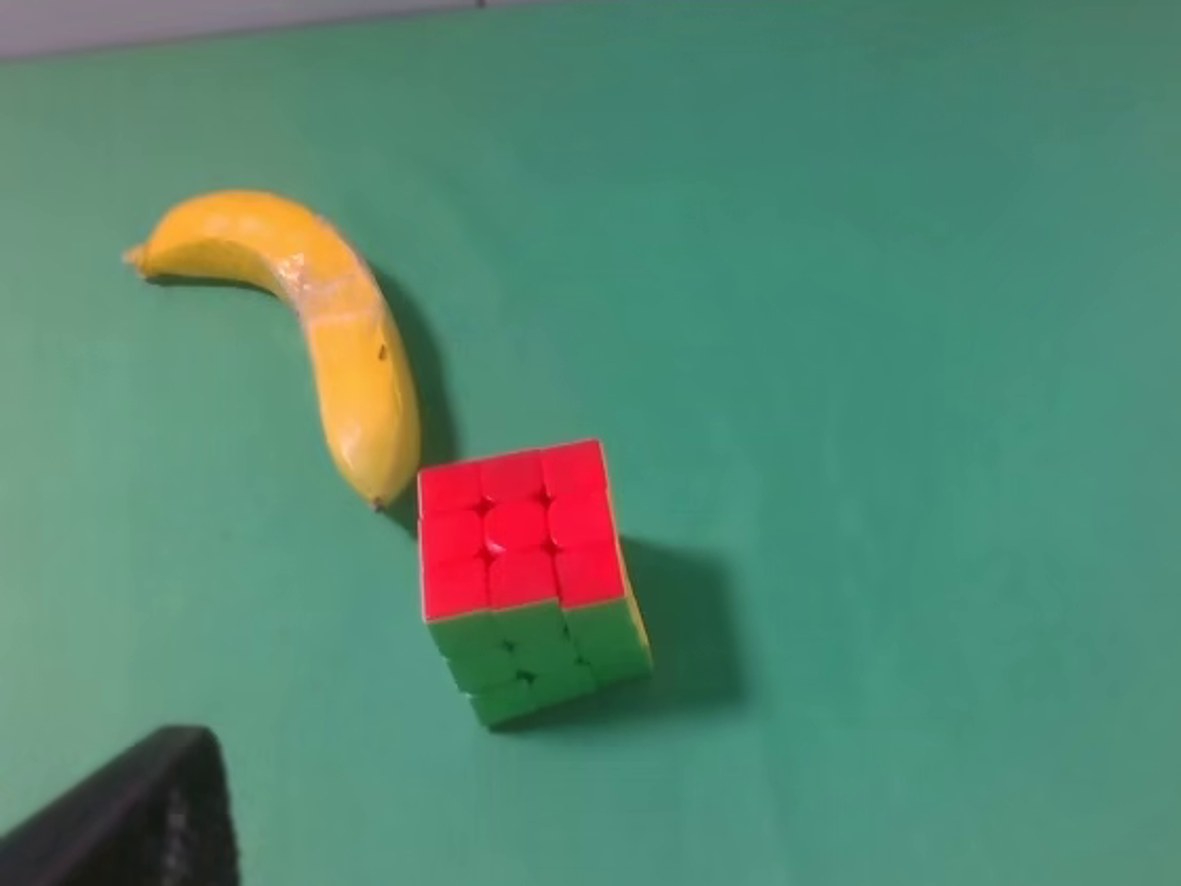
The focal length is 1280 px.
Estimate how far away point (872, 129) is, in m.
0.592
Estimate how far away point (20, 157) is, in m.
0.605
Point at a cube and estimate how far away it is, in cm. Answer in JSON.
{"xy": [532, 617], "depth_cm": 37.0}
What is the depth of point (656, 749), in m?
0.401
